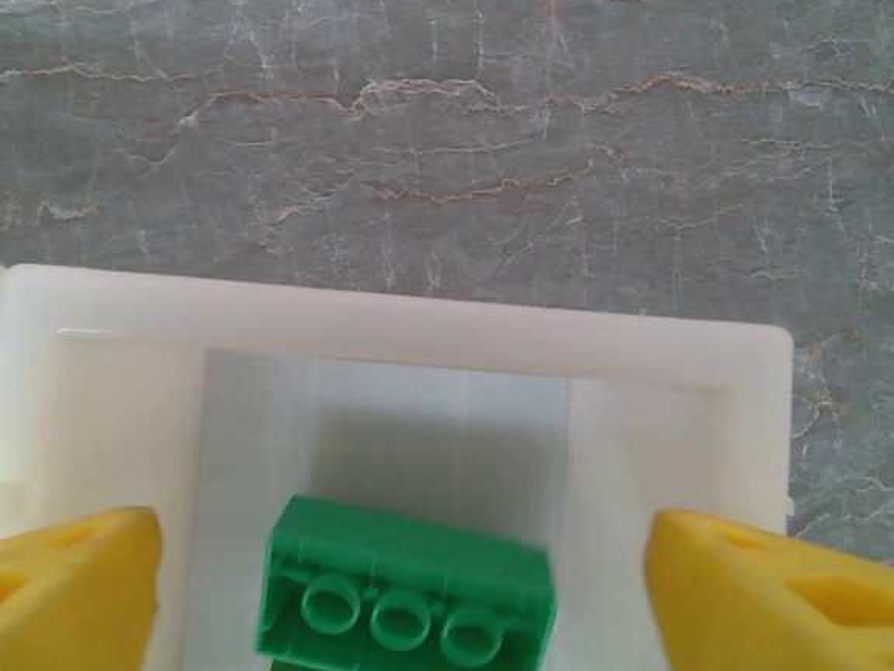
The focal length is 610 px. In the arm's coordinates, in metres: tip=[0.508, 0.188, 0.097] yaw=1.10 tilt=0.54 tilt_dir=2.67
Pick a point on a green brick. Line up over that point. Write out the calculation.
Green brick: pixel (405, 608)
Going straight down, the gripper lands at: (406, 464)
Gap right in the image ≈ -0.001 m
Gap up in the image ≈ -0.024 m
Image right, in the arm's axes = (cos(yaw), sin(yaw)) = (cos(1.10), sin(1.10)) = (0.454, 0.891)
Image up, in the arm's axes = (-sin(yaw), cos(yaw)) = (-0.891, 0.454)
Move = gap right * image right + gap up * image up = -0.001 * (0.454, 0.891) + (-0.024) * (-0.891, 0.454) = (0.021, -0.012) m
Goal = tip + move = (0.508, 0.188) + (0.021, -0.012) = (0.529, 0.176) m
Distance to move = sqrt(0.021^2 + (-0.012)^2) = 0.024 m
Lined up before the move (within 0.02 m)? 0.024 >= 0.02, so no
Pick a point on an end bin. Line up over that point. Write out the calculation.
End bin: pixel (398, 340)
Going straight down, the gripper lands at: (406, 464)
Gap right in the image ≈ -0.001 m
Gap up in the image ≈ 0.031 m
Image right, in the arm's axes = (cos(yaw), sin(yaw)) = (cos(1.10), sin(1.10)) = (0.454, 0.891)
Image up, in the arm's axes = (-sin(yaw), cos(yaw)) = (-0.891, 0.454)
Move = gap right * image right + gap up * image up = -0.001 * (0.454, 0.891) + 0.031 * (-0.891, 0.454) = (-0.028, 0.013) m
Goal = tip + move = (0.508, 0.188) + (-0.028, 0.013) = (0.480, 0.201) m
Distance to move = sqrt((-0.028)^2 + 0.013^2) = 0.031 m
Lined up before the move (within 0.02 m)? 0.031 >= 0.02, so no
